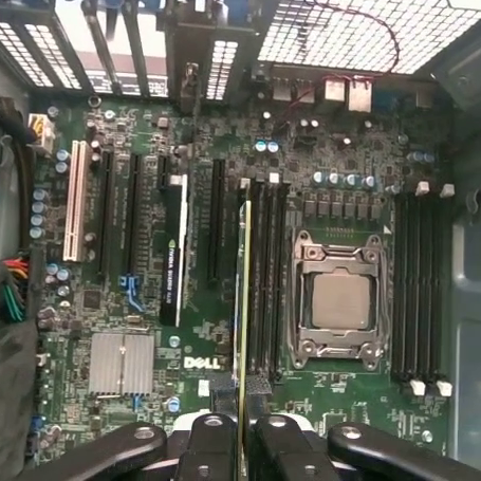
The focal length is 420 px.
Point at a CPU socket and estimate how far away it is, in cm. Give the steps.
Position in the image: (338, 296)
Endpoints: (337, 357), (339, 246)
Size in the image = √((339 − 337)² + (357 − 246)²) = 111 px
True size ≈ 8.3 cm
Distance = focal length × true size / size in the image = 420 × 8.3 / 111 = 31.4 cm
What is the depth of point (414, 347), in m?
0.317
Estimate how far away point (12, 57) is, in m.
0.256
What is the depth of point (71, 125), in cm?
31.2
